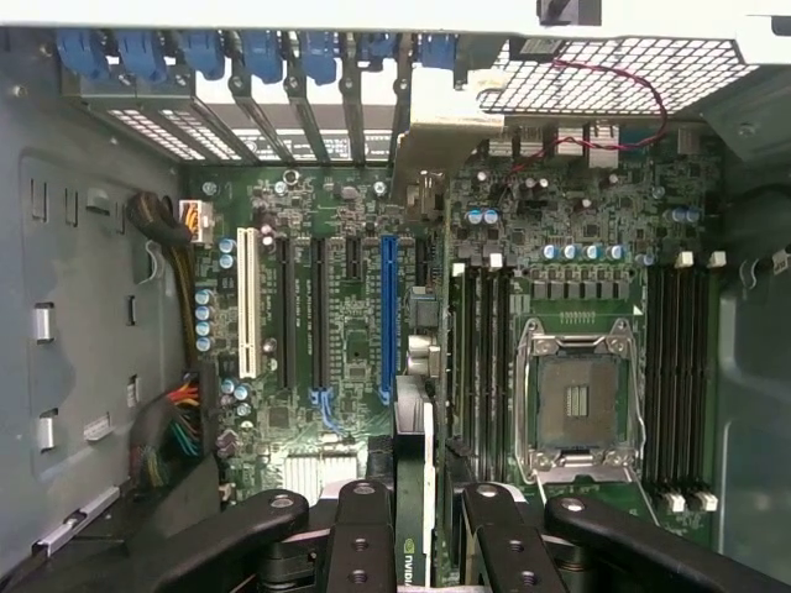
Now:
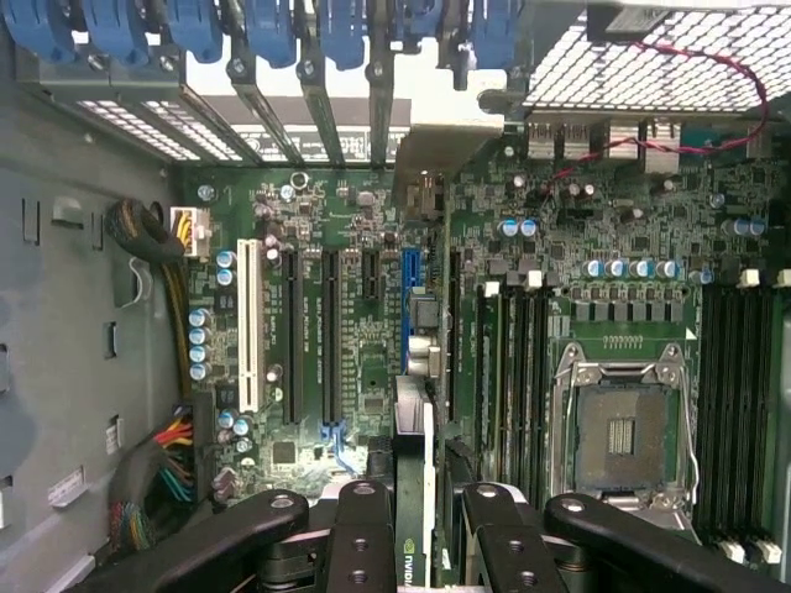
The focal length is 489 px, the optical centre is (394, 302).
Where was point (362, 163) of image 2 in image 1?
[346, 162]
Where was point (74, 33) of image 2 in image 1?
[108, 57]
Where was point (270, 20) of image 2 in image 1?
[261, 46]
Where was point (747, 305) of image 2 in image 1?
[686, 284]
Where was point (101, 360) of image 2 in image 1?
[123, 326]
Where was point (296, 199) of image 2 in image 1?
[288, 193]
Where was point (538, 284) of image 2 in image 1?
[499, 265]
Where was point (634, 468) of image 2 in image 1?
[589, 429]
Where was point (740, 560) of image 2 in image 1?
[681, 509]
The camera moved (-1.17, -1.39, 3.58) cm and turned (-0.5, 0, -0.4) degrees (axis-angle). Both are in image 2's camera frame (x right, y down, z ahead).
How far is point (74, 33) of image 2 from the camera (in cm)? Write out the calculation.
In image 1: (108, 57)
Lens distortion: small
Corrected for the turn = (108, 57) rotated by (0.5, 0, 0.4) degrees = (108, 50)
Shift in x = 108 − 74 = 34 px
Pixels from centre = 108 − 394 = -286 px
Depth = (focal length × move right − pixels from centre × move ahead) ÷ shift = (489 × (-1.17) − (-286) × 3.58) ÷ 34 = (-572.13 − (-1023.88)) ÷ 34 = 451.75 ÷ 34 = 13.3 cm
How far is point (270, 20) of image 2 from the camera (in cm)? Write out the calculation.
In image 1: (261, 46)
Lens distortion: small
Corrected for the turn = (261, 46) rotated by (0.5, 0, 0.4) degrees = (262, 40)
Shift in y = 40 − 20 = 20 px
Pixels from centre = 40 − 302 = -262 px
Depth = (focal length × move down − pixels from centre × move ahead) ÷ shift = (489 × (-1.39) − (-262) × 3.58) ÷ 20 = (-679.71 − (-937.96)) ÷ 20 = 258.25 ÷ 20 = 12.9 cm
